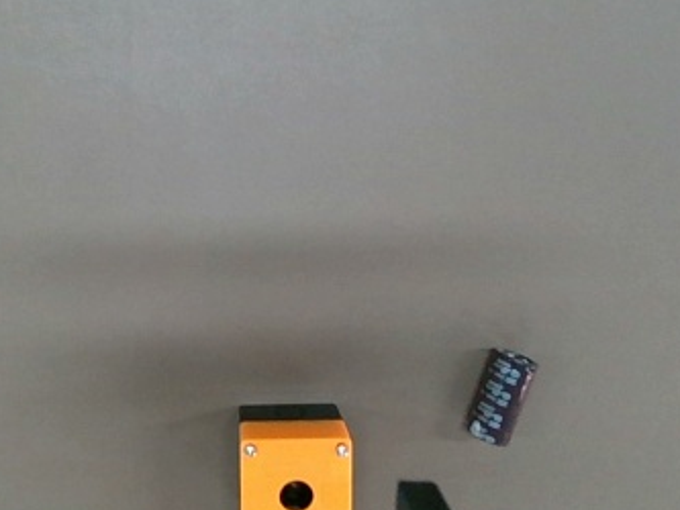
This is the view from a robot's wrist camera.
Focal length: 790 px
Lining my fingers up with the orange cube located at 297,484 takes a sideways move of 6 centimetres right.
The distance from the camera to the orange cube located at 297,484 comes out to 53 centimetres.
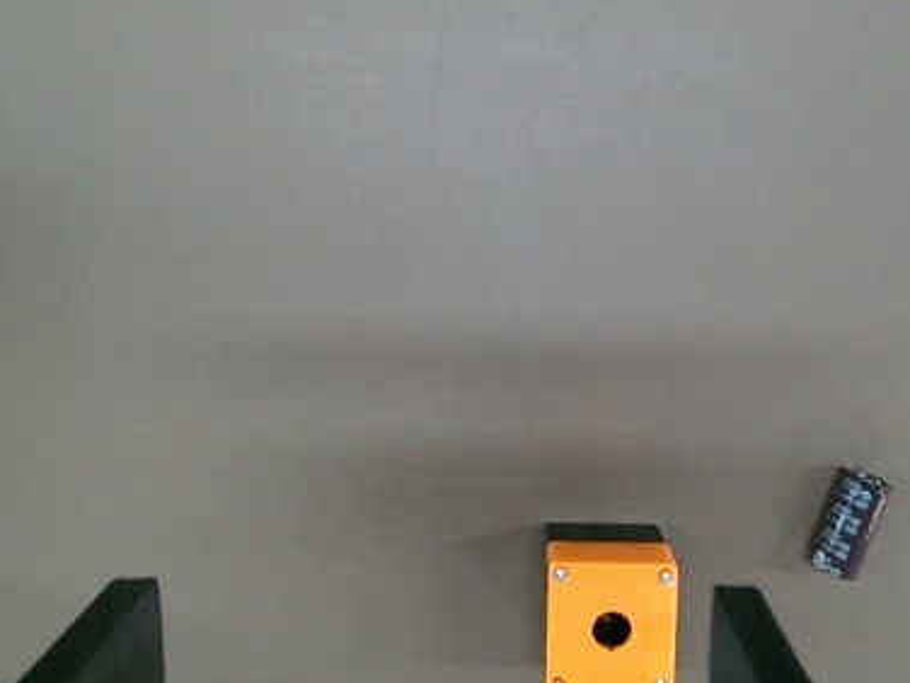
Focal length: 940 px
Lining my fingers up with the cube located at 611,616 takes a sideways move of 7 centimetres right.
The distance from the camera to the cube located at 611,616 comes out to 54 centimetres.
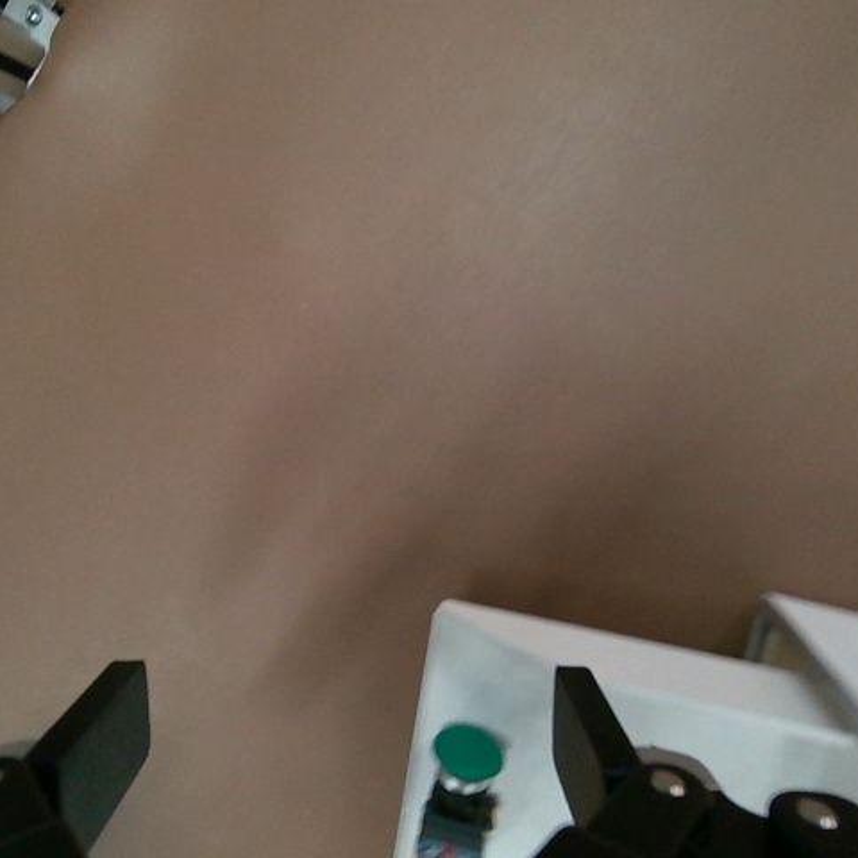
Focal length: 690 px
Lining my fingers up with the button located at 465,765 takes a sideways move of 5 centimetres right.
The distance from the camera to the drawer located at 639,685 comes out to 30 centimetres.
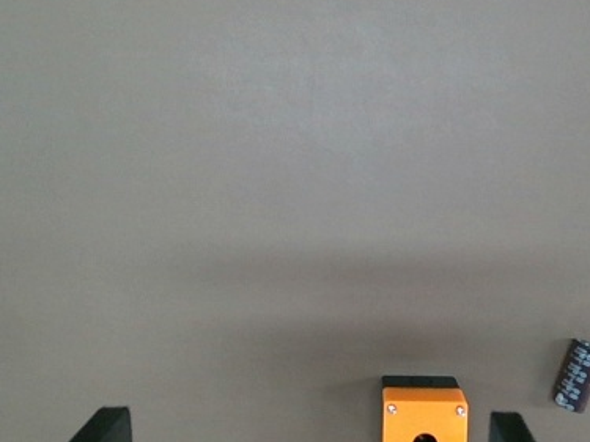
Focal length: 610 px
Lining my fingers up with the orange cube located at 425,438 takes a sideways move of 8 centimetres right.
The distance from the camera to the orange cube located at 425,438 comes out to 54 centimetres.
